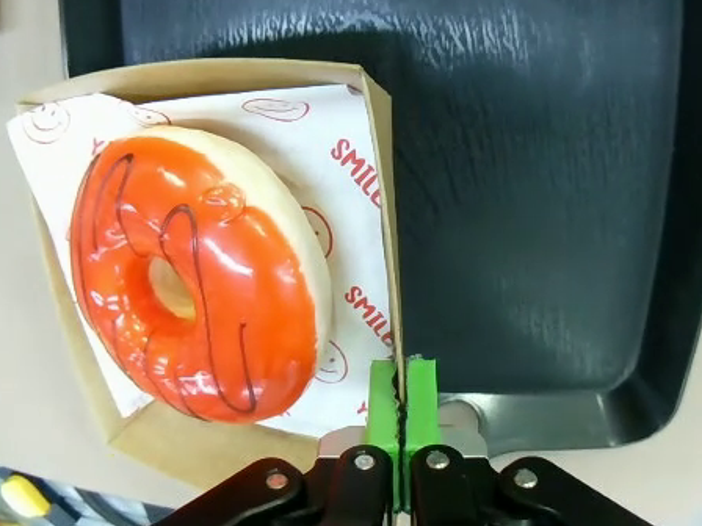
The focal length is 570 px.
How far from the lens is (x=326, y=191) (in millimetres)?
147

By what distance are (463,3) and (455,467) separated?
18.3 centimetres

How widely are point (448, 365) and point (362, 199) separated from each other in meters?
0.161

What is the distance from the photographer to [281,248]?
134 millimetres

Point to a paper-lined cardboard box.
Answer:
(378,188)

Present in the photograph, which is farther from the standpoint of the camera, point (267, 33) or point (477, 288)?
point (477, 288)

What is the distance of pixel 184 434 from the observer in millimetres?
205

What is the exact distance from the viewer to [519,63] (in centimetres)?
21.7

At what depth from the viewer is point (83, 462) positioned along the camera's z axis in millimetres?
374

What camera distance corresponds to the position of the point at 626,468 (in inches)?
12.00

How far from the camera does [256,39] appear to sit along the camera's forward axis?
22.9 cm

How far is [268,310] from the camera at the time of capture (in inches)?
5.37

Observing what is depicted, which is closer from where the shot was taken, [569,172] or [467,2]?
[467,2]

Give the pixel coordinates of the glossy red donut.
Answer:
(195,277)

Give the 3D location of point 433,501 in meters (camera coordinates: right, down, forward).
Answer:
(0.013, 0.041, 0.090)

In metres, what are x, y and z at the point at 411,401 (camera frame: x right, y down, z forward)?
(0.013, 0.031, 0.124)

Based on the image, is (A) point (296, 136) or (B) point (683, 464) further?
(B) point (683, 464)

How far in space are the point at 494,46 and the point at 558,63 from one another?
28 millimetres
